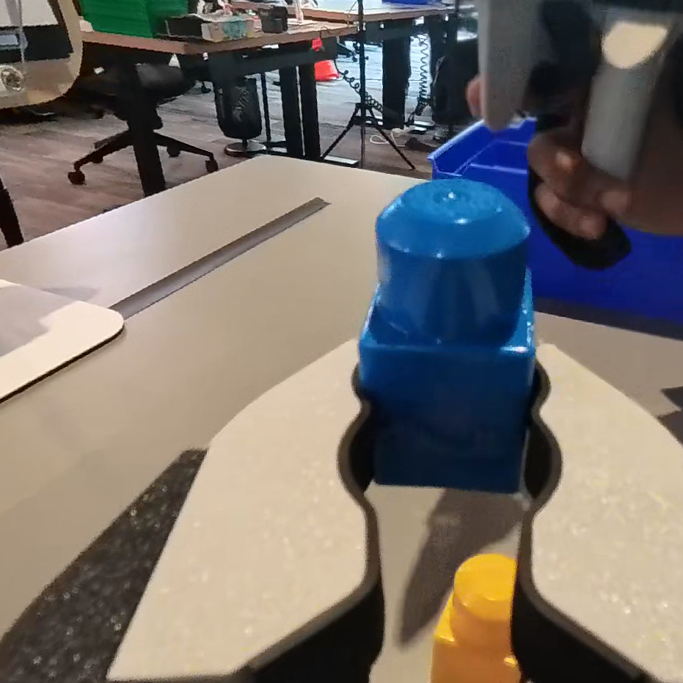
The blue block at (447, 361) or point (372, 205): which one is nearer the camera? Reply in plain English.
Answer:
Should be the blue block at (447, 361).
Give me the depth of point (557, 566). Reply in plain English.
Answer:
Its depth is about 6.9 centimetres.
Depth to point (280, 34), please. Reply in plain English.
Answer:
252.8 centimetres from the camera.
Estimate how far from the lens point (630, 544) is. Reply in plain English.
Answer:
Roughly 7.0 centimetres from the viewpoint.
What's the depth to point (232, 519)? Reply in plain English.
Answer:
Point (232, 519) sits about 8.3 centimetres away.
